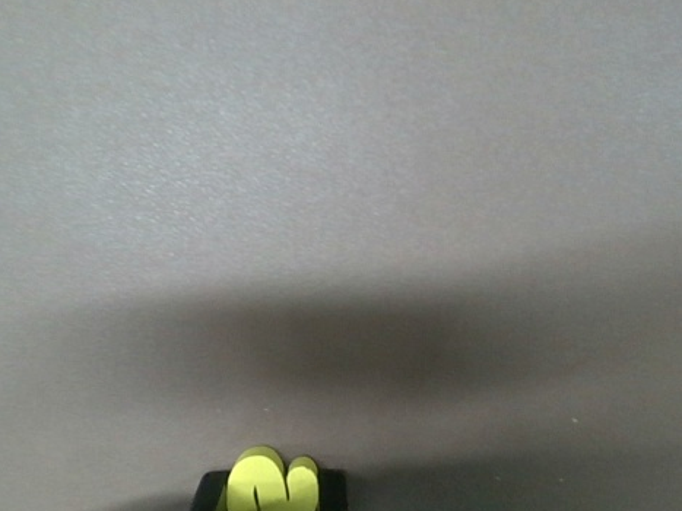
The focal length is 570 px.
How far from the camera would you say pixel (530, 321) is? A rough figure will do. Answer: Depth: 16 centimetres.
Say whether pixel (237, 24) is located less than 40 centimetres from the camera that shot this. Answer: Yes.
What's the distance from my viewpoint to pixel (211, 225)? A rough figure will do. Answer: Looks like 15 centimetres.
